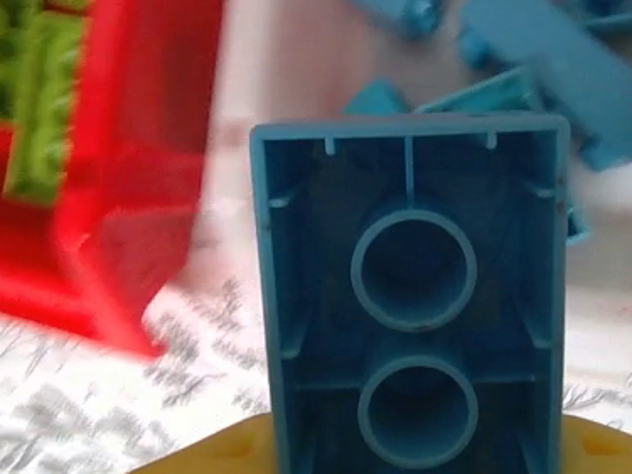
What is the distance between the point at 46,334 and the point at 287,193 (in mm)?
206

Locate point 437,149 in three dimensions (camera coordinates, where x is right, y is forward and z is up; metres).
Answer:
(0.015, 0.080, 0.011)

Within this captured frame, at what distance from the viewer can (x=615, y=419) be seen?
0.201m

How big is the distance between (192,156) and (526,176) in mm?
138

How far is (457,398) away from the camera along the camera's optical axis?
82mm

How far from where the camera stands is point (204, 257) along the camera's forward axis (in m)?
0.237

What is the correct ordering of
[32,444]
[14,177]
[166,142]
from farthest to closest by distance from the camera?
1. [32,444]
2. [14,177]
3. [166,142]

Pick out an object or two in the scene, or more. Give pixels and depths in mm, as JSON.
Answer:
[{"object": "blue brick", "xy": [413, 368], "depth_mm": 86}]

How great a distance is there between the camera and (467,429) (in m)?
0.076

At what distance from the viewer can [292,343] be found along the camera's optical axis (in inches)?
3.09

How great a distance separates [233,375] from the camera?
23.7 centimetres

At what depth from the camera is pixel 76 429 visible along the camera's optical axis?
10.04 inches

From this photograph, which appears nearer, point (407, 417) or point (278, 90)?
point (407, 417)

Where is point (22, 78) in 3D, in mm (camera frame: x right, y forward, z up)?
(-99, 237, 55)

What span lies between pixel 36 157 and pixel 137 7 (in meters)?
0.099

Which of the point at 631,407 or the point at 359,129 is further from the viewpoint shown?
the point at 631,407

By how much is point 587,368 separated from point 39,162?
0.638 feet

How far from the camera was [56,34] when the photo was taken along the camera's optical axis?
23.4cm
